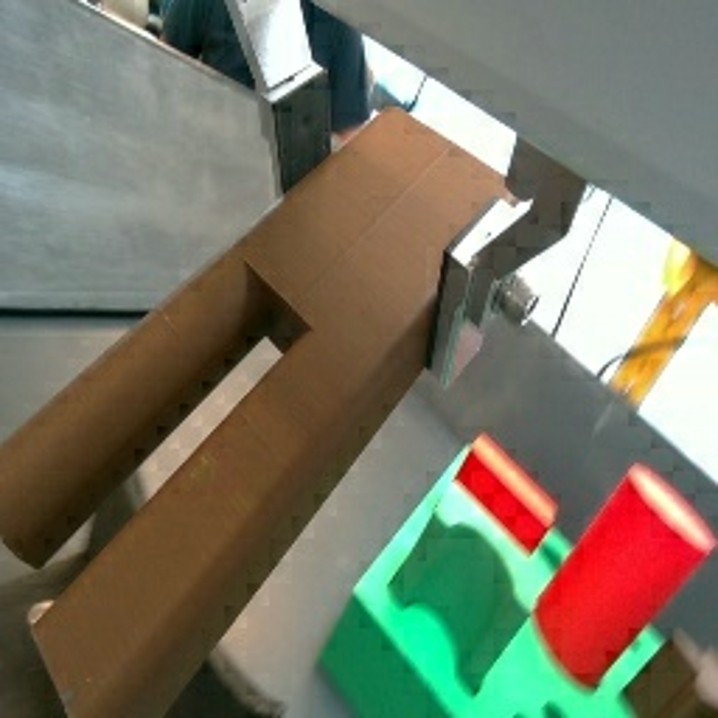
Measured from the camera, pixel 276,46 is 137 millimeters away.
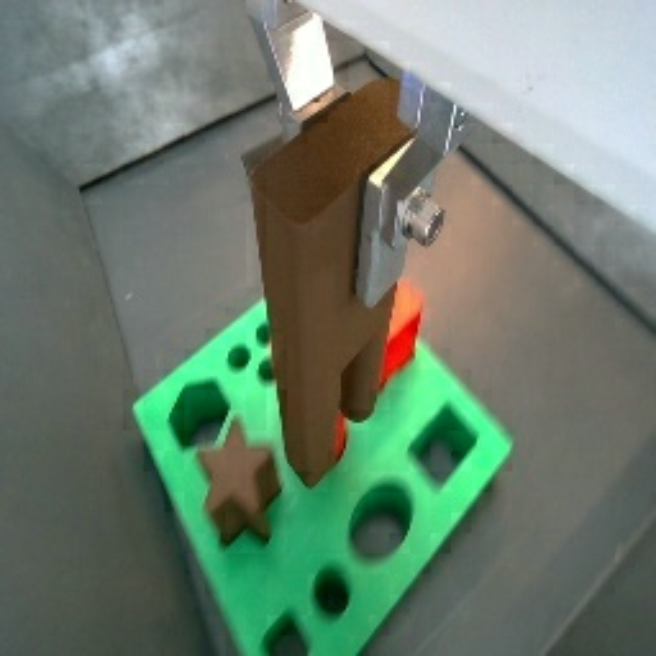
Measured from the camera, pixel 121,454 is 352 millimeters away.
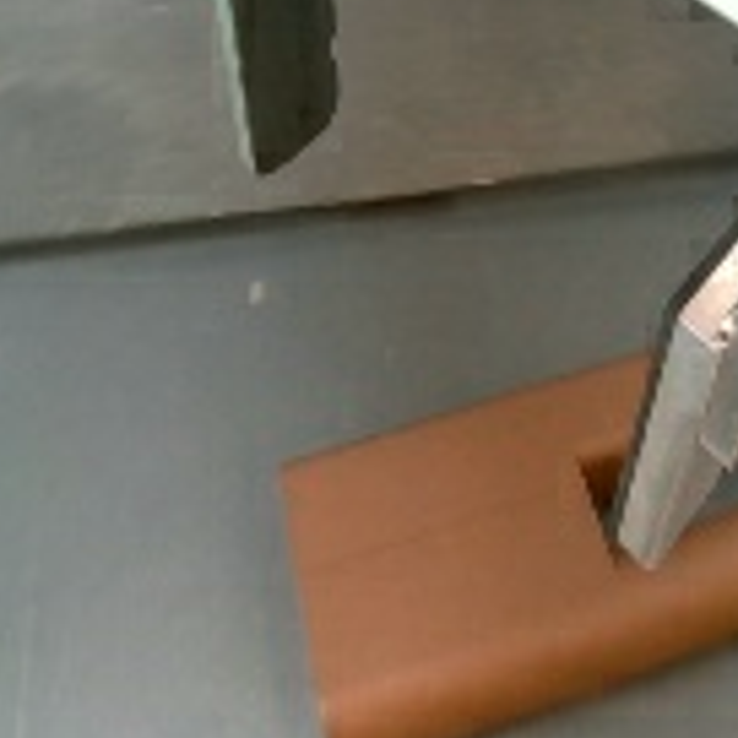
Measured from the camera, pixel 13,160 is 282 millimeters away.
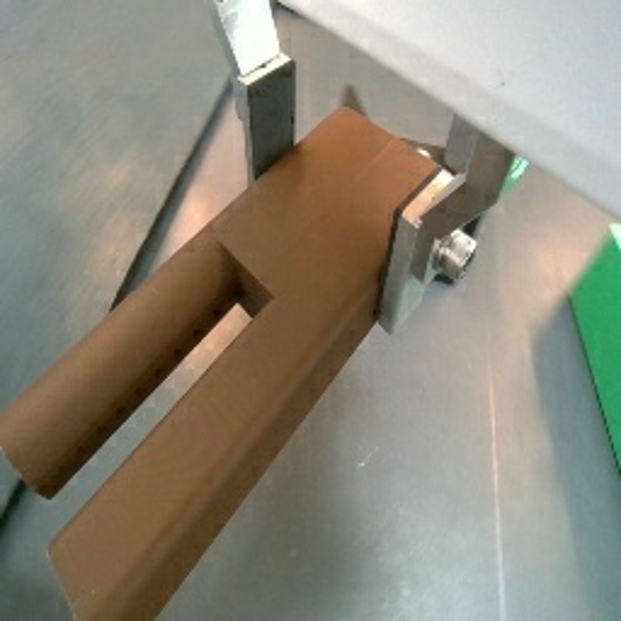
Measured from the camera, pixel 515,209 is 325 millimeters away.
